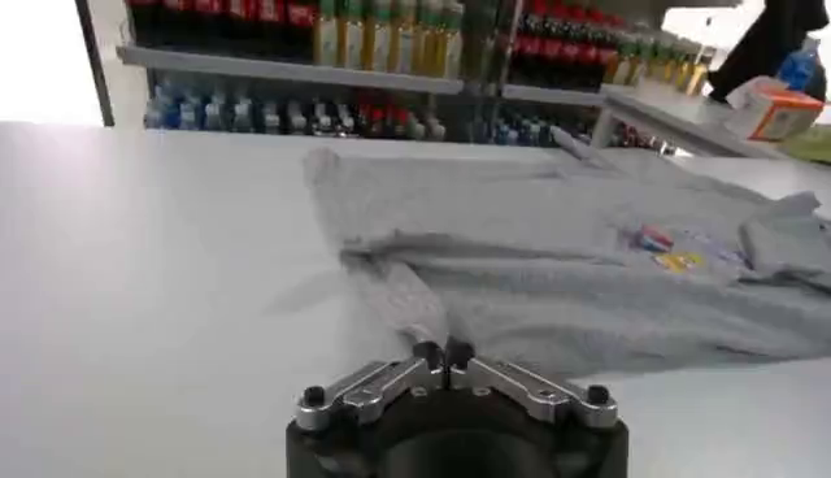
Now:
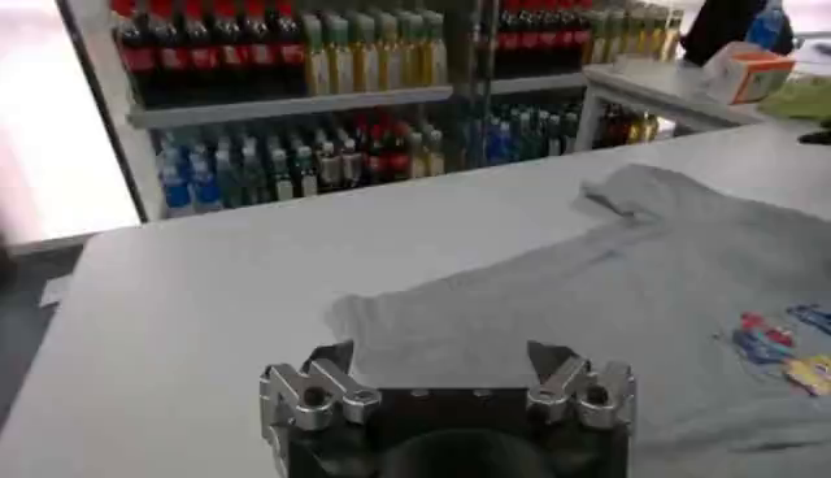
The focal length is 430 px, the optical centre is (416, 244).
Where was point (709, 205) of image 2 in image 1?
[701, 219]
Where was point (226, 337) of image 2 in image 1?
[72, 241]
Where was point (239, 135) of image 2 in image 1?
[236, 94]
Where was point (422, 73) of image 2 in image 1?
[434, 63]
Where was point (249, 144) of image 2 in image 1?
[244, 104]
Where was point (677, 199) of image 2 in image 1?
[666, 206]
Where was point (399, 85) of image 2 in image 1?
[408, 70]
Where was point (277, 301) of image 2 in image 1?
[156, 218]
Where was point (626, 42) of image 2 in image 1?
[652, 70]
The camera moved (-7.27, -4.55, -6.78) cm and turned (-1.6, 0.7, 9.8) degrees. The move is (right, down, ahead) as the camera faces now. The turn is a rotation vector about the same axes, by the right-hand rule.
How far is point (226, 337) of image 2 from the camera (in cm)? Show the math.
Match in image 1: (72, 241)
Lens distortion: small
Corrected for the turn = (72, 241) rotated by (1.6, -0.7, -9.8) degrees = (67, 289)
Disparity in x = 67 - 226 = -159 px
Pixels from centre = 67 - 416 = -349 px
Depth = (focal length * move right - pixels from centre * move ahead) / disparity = (430 * (-7.27) - (-349) * (-6.78)) / (-159) = (-3126.1 - 2366.22) / (-159) = -5492.32 / (-159) = 34.5 cm
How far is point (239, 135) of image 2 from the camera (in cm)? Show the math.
Match in image 1: (236, 94)
Lens distortion: small
Corrected for the turn = (236, 94) rotated by (1.6, -0.7, -9.8) degrees = (204, 114)
Disparity in x = 204 - 239 = -35 px
Pixels from centre = 204 - 416 = -212 px
Depth = (focal length * move right - pixels from centre * move ahead) / disparity = (430 * (-7.27) - (-212) * (-6.78)) / (-35) = (-3126.1 - 1437.36) / (-35) = -4563.46 / (-35) = 130.4 cm
